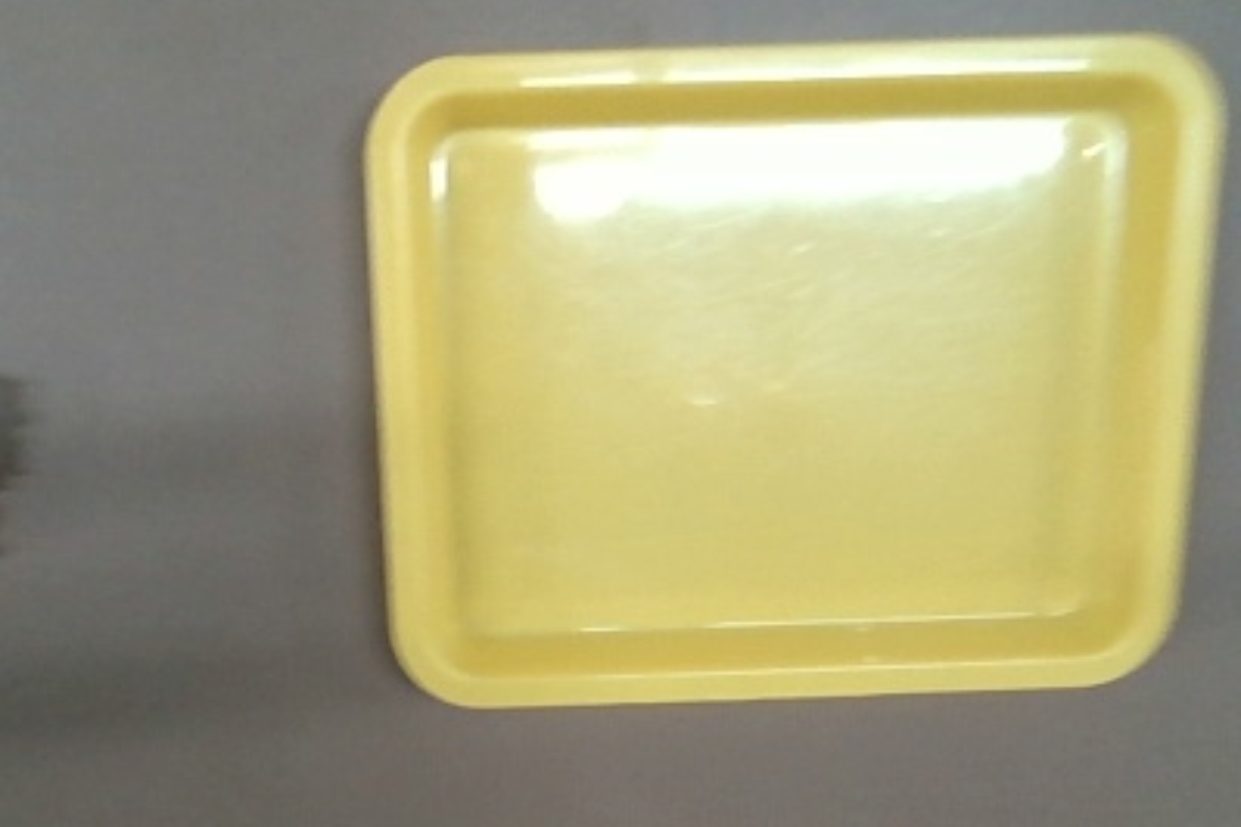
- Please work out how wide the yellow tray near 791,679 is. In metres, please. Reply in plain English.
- The width of the yellow tray near 791,679 is 0.334 m.
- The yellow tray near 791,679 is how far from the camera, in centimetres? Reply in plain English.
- The distance from the camera to the yellow tray near 791,679 is 51.3 cm.
